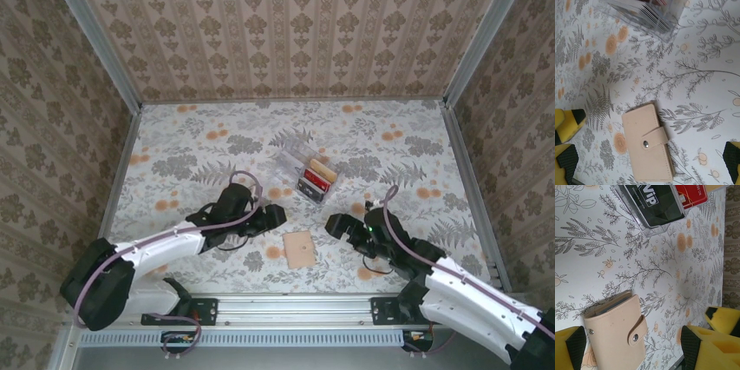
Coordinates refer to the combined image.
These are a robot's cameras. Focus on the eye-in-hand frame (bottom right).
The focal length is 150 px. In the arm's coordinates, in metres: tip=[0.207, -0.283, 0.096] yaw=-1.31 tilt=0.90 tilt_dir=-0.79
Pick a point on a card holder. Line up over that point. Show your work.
Card holder: pixel (618, 333)
Going straight down, the gripper lands at: (572, 309)
Gap right in the image ≈ 0.047 m
Gap up in the image ≈ -0.036 m
Image right, in the arm's axes = (cos(yaw), sin(yaw)) = (cos(-1.31), sin(-1.31)) = (0.258, -0.966)
Image up, in the arm's axes = (-sin(yaw), cos(yaw)) = (0.966, 0.258)
Move = gap right × image right + gap up × image up = 0.047 × (0.258, -0.966) + (-0.036) × (0.966, 0.258) = (-0.023, -0.055) m
Target = tip + move = (0.207, -0.283) + (-0.023, -0.055) = (0.184, -0.338) m
Length of the move = √((-0.023)² + (-0.055)²) = 0.060 m
Lined up to begin with (within 0.02 m)? 0.060 ≥ 0.02, so no
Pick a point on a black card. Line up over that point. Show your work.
Black card: pixel (656, 203)
Going straight down, the gripper lands at: (572, 309)
Gap right in the image ≈ 0.093 m
Gap up in the image ≈ 0.120 m
Image right, in the arm's axes = (cos(yaw), sin(yaw)) = (cos(-1.31), sin(-1.31)) = (0.258, -0.966)
Image up, in the arm's axes = (-sin(yaw), cos(yaw)) = (0.966, 0.258)
Move = gap right × image right + gap up × image up = 0.093 × (0.258, -0.966) + 0.120 × (0.966, 0.258) = (0.140, -0.059) m
Target = tip + move = (0.207, -0.283) + (0.140, -0.059) = (0.347, -0.342) m
Length of the move = √(0.140² + (-0.059)²) = 0.152 m
Lined up to begin with (within 0.02 m)? 0.152 ≥ 0.02, so no
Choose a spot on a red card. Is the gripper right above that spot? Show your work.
Red card: pixel (690, 192)
Going straight down, the gripper lands at: (572, 309)
Gap right in the image ≈ 0.124 m
Gap up in the image ≈ 0.132 m
Image right, in the arm's axes = (cos(yaw), sin(yaw)) = (cos(-1.31), sin(-1.31)) = (0.258, -0.966)
Image up, in the arm's axes = (-sin(yaw), cos(yaw)) = (0.966, 0.258)
Move = gap right × image right + gap up × image up = 0.124 × (0.258, -0.966) + 0.132 × (0.966, 0.258) = (0.160, -0.086) m
Target = tip + move = (0.207, -0.283) + (0.160, -0.086) = (0.367, -0.369) m
Length of the move = √(0.160² + (-0.086)²) = 0.182 m
Lined up (within 0.02 m)? 0.182 ≥ 0.02, so no
